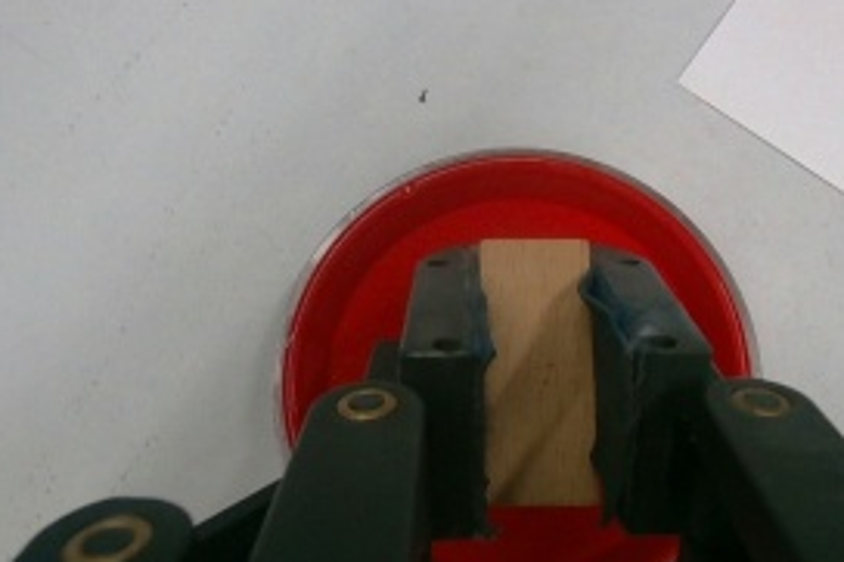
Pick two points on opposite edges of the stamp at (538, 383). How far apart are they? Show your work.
Physical size ≈ 4.0 cm
Opposite edges: (534, 239), (542, 506)
Size in the image = √((542 − 534)² + (506 − 239)²) = 267 px
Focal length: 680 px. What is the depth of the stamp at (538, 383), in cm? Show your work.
Distance = focal length × physical size ÷ size in the image = 680 × 4.0 ÷ 267 = 10.2 cm
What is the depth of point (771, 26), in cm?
13.3
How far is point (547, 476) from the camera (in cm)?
9.9
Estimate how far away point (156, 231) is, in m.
0.13
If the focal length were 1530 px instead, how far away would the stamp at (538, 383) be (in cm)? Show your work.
Distance = focal length × physical size ÷ size in the image = 1530 × 4.0 ÷ 267 = 22.9 cm
